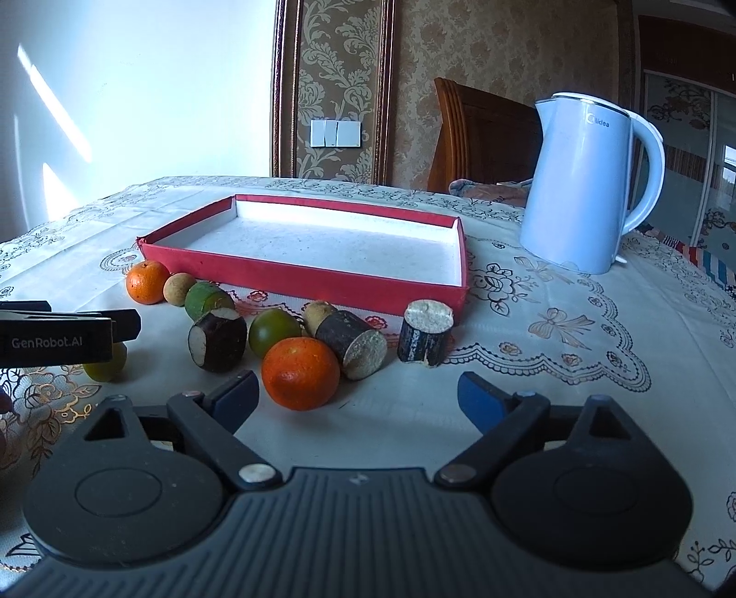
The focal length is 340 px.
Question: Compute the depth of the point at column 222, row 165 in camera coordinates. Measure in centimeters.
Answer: 97.8 centimeters.

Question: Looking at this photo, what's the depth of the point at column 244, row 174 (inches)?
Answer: 39.9 inches.

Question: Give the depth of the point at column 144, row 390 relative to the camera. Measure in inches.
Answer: 7.0 inches.

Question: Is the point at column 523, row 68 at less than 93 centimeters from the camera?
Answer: No.

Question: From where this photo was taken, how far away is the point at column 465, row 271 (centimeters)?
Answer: 27.6 centimeters.

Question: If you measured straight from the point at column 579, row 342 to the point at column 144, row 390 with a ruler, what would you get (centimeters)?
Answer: 32.5 centimeters.

